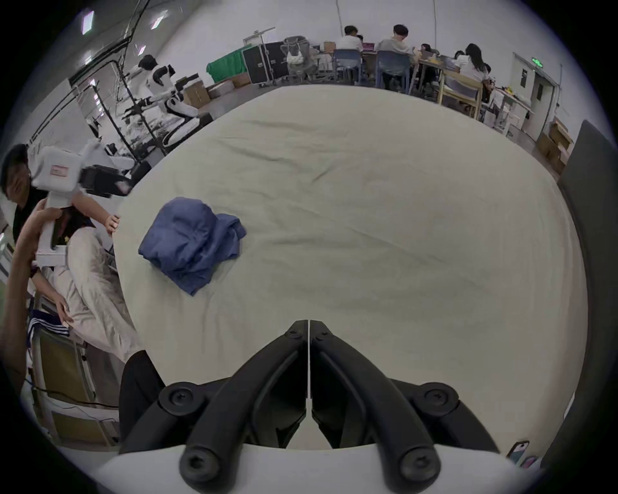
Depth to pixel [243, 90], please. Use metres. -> Its depth is about 4.056 m.
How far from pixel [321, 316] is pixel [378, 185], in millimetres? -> It comes to 269 mm.
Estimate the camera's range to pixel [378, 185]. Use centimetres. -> About 33.7 cm from the camera.
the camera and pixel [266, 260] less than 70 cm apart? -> yes
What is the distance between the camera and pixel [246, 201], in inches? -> Somewhere near 14.5 in.
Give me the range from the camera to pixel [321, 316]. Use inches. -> Roughly 9.1 in from the viewpoint.
